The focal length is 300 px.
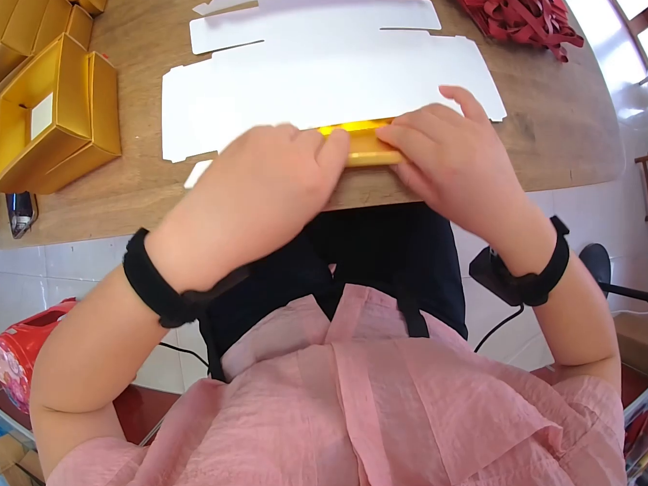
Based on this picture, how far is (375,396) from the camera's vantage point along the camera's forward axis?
0.731 ft

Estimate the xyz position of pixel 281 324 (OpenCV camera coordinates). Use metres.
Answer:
(-0.049, 0.095, 0.337)

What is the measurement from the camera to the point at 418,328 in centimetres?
34.2

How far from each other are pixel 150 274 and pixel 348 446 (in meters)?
0.181

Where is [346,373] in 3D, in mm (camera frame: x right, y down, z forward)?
(22, 112, 237)

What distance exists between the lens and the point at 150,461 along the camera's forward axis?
14.5 cm

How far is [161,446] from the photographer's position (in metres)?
0.165

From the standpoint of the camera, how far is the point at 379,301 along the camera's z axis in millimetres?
373

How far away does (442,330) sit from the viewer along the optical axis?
0.365 meters

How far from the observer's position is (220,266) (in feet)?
0.565

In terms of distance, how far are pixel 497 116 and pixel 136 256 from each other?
1.135 feet

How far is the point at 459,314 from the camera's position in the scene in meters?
0.453

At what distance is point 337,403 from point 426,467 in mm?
94

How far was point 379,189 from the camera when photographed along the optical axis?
0.867ft

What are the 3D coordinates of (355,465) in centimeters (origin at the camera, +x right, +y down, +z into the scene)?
(2.8, 15.9, 16.9)
